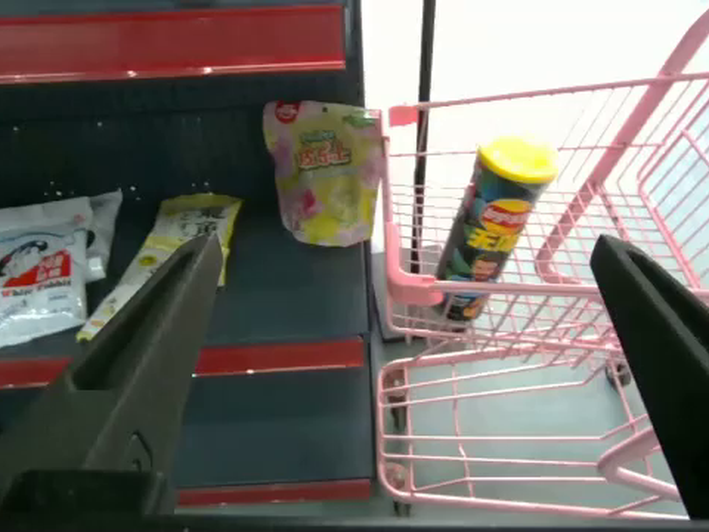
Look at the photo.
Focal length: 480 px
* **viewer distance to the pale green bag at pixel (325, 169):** 67.5 cm
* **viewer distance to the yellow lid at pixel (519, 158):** 38.7 cm
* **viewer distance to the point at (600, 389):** 115.9 cm
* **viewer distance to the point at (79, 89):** 66.3 cm
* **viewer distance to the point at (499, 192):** 39.5 cm
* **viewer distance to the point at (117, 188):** 79.2 cm
